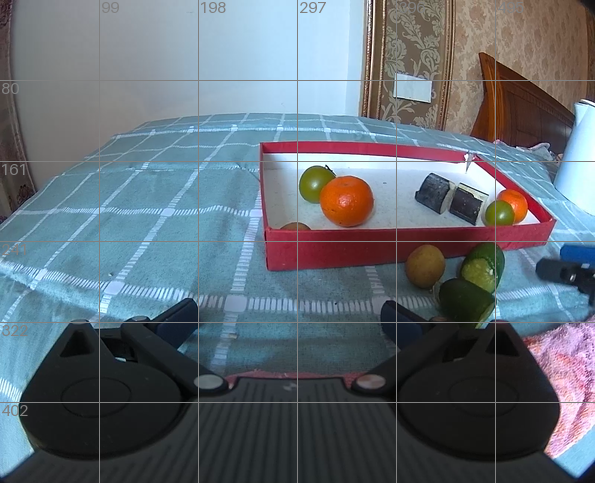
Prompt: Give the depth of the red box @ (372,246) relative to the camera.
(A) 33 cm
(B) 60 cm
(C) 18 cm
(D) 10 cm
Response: C

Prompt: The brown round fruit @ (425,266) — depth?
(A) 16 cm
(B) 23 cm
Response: A

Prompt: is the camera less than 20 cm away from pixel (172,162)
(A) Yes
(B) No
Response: B

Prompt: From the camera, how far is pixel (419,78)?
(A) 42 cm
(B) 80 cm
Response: B

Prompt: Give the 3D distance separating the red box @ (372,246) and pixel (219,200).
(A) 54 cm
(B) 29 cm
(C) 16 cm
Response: C

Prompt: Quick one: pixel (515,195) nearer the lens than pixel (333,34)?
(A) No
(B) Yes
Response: B

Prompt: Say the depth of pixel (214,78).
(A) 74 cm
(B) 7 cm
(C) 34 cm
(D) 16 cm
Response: A

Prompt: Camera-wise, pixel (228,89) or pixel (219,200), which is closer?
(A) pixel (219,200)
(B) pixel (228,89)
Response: A

